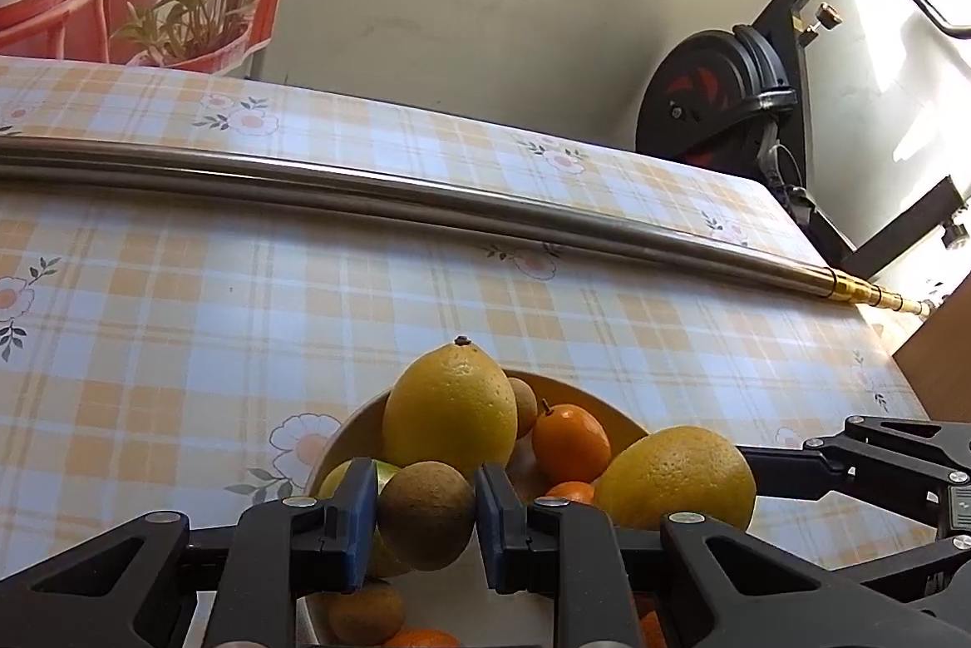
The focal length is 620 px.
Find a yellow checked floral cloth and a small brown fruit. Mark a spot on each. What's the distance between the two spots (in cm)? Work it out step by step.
Yellow checked floral cloth: at (2, 374), depth ≈ 24.2 cm
Small brown fruit: at (426, 502), depth ≈ 13.2 cm
Offset in the image plane ≈ 19.7 cm
Depth offset = 24.2 - 13.2 = 11.0 cm
Total distance = sqrt(offset in the image plane^2 + depth offset^2) = sqrt(19.7^2 + 11.0^2) = 22.6 cm
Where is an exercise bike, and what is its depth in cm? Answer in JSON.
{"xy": [727, 96], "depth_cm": 118.2}
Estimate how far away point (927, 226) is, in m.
0.740
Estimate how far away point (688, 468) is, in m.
0.197
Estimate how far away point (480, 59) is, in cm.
147.3
